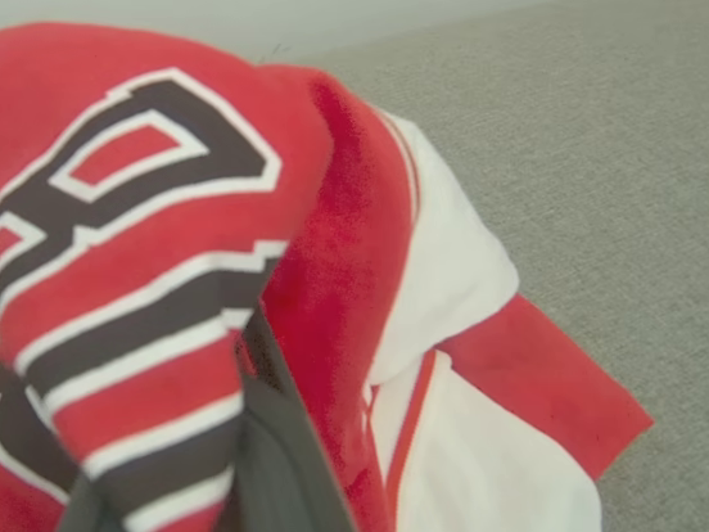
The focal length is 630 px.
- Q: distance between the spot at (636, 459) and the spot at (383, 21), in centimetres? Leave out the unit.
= 67.5
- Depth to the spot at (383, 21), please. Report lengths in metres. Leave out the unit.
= 0.809
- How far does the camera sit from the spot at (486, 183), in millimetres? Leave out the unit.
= 335
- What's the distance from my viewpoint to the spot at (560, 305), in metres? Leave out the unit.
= 0.284
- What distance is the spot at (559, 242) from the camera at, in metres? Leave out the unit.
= 0.310
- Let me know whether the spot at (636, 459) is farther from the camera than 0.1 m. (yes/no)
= yes
